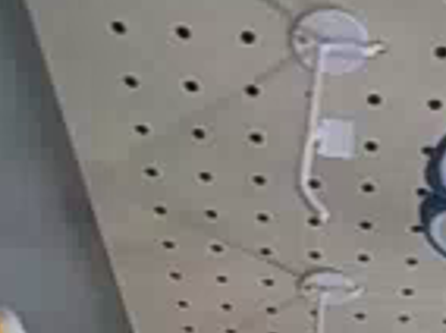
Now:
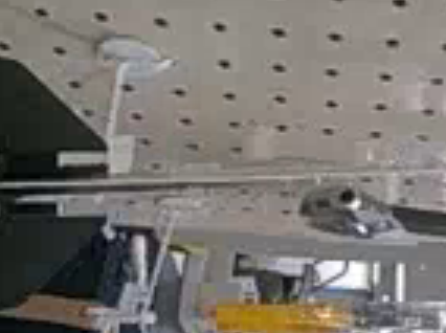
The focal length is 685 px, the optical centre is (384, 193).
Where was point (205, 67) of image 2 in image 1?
[388, 294]
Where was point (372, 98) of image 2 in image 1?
out of view
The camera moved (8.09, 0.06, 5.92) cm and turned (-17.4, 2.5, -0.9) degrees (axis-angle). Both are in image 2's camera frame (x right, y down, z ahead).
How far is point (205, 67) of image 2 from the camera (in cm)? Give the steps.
Same point in image 1: (388, 294)
Lens distortion: small
Without the rotation = (388, 294) rotated by (17.4, -2.5, 0.9) degrees = (358, 84)
Parallax in x = 358 − 205 = 153 px
Pixels from centre = 358 − 384 = -26 px
Depth = (focal length × move right − pixels from centre × move ahead) / parallax = (685 × 8.09 − (-26) × 5.92) / 153 = (5541.65 − (-153.92)) / 153 = 5695.57 / 153 = 37.2 cm
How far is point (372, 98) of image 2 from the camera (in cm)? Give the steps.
Same point in image 1: out of view, so can't triangulate
Depth ≈ 39.0 cm
